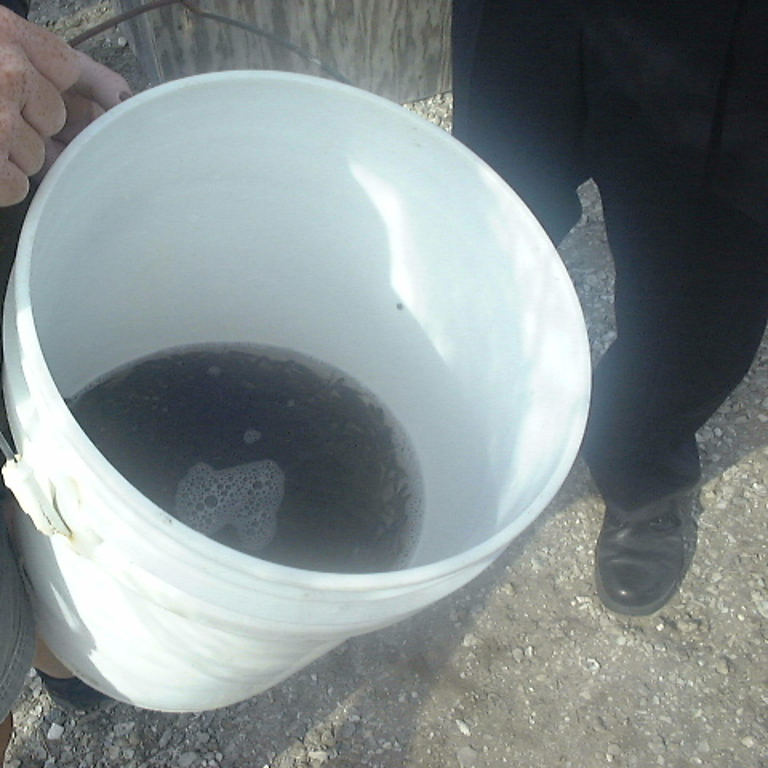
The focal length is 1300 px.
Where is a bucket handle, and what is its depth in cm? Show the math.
Pixel: (16, 466)
Endpoints: (7, 485), (194, 5)
Size in pixels = √((194 - 7)² + (485 - 5)²) = 515 px
Real size ≈ 27.5 cm
Depth = focal length × real size / size in pixels = 1300 × 27.5 / 515 = 69.4 cm
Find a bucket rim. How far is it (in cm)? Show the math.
Pixel: (183, 532)
Endpoints: (53, 167), (437, 580)
Size in pixels = √((437 - 53)² + (580 - 167)²) = 564 px
Real size ≈ 28.7 cm
Depth = focal length × real size / size in pixels = 1300 × 28.7 / 564 = 66.2 cm
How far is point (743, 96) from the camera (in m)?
0.824
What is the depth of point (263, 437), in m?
0.938
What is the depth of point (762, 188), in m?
0.854
